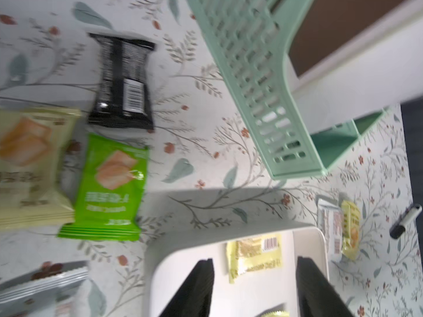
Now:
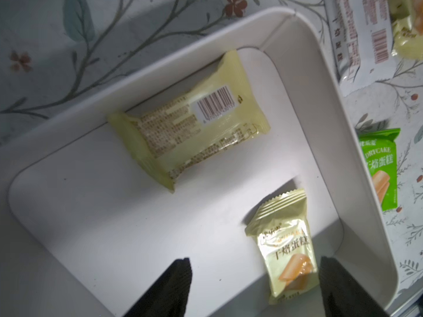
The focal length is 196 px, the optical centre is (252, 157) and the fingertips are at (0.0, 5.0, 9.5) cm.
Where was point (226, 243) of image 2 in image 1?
out of view
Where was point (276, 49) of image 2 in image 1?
[299, 233]
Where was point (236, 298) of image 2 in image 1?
out of view
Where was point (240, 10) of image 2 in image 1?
[287, 203]
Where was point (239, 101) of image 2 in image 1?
[278, 246]
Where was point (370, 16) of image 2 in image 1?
[335, 231]
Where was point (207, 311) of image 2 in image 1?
out of view
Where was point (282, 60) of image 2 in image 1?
[299, 235]
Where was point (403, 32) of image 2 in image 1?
[346, 244]
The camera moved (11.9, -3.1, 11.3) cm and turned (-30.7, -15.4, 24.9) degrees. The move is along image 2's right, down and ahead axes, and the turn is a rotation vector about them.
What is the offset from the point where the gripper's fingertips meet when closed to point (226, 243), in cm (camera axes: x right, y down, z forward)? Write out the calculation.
Match in image 1: out of view, so can't triangulate
Estimated depth ≈ 15.3 cm
Right of the camera ≈ -2.0 cm
Down from the camera ≈ 6.3 cm
From the fingertips = (right, down, depth) - fingertips = (-2.0, 6.3, 15.3) - (0.0, 5.0, 9.5) = (-2.0, 1.3, 5.8) cm
Between the fingers? no
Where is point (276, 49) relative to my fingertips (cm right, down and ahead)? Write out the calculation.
Match in image 1: (299, 233)
Lens distortion: small
Without the rotation = (299, 233) rotated by (30.7, 15.4, -24.9) degrees = (365, 88)
Shift in x = 365 - 276 = 89 px
Pixels from centre = 365 - 252 = 113 px
Depth = (focal length * move right - pixels from centre * move ahead) / shift = (196 * 11.9 - 113 * 11.3) / 89 = (2332.4 - 1276.9) / 89 = 1055.5 / 89 = 11.9 cm
Right of the camera ≈ 1.5 cm
Down from the camera ≈ -6.2 cm
From the fingertips = (right, down, depth) - fingertips = (1.5, -6.2, 11.9) - (0.0, 5.0, 9.5) = (1.5, -11.2, 2.4) cm
Between the fingers? no
